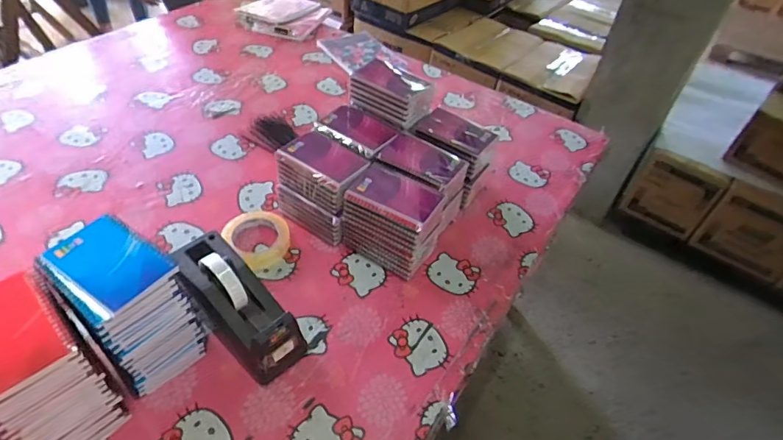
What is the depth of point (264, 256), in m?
0.76
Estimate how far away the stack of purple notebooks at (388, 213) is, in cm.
75.4
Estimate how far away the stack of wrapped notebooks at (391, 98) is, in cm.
85.5
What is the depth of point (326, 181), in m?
0.74
